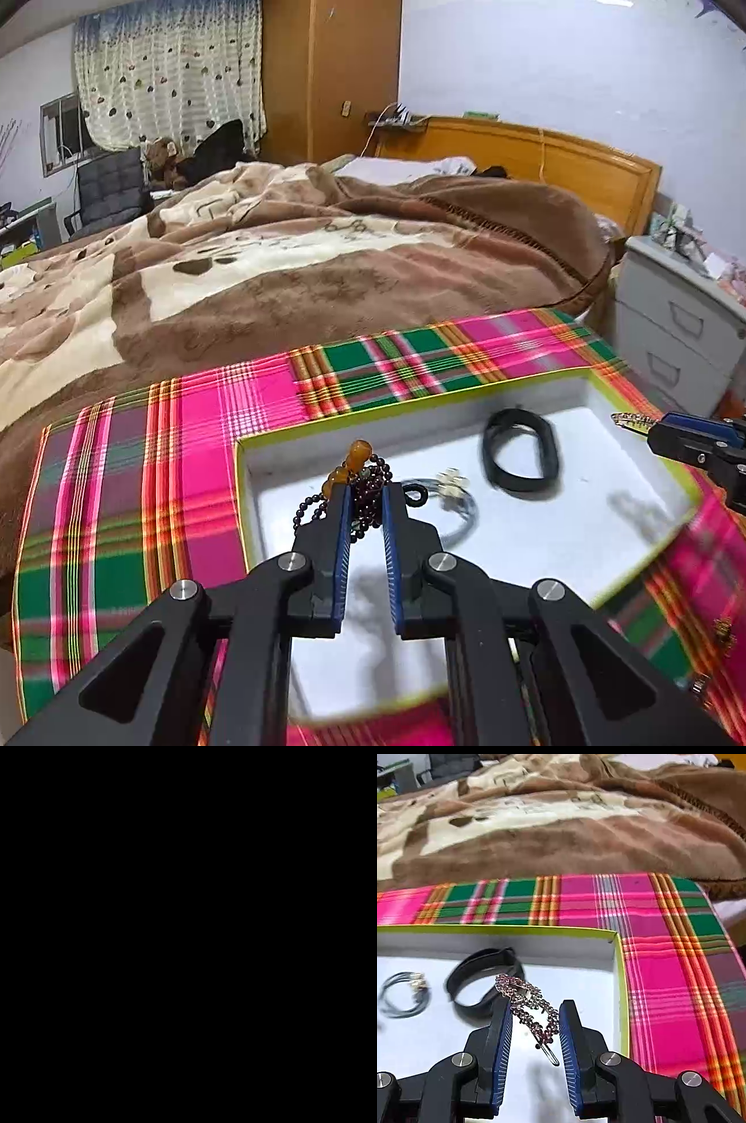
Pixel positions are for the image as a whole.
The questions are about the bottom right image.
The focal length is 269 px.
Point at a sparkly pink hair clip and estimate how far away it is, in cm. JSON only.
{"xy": [524, 995], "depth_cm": 14.1}
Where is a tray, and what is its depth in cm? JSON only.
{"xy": [491, 930], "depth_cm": 23.1}
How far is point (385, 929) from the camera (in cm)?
25.7
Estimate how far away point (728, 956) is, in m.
0.209
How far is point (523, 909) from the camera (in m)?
0.293
